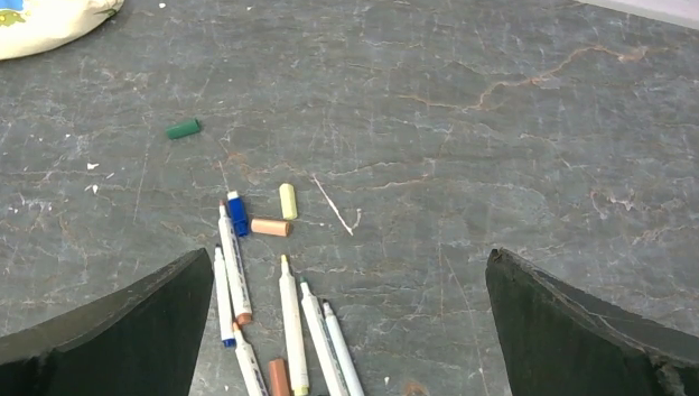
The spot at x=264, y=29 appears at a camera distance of 20 in.
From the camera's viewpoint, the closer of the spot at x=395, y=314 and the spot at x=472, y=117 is the spot at x=395, y=314.
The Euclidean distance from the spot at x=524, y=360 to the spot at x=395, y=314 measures 11 in.
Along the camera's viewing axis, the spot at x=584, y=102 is 18 in out.
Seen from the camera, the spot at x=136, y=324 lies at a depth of 4 in.
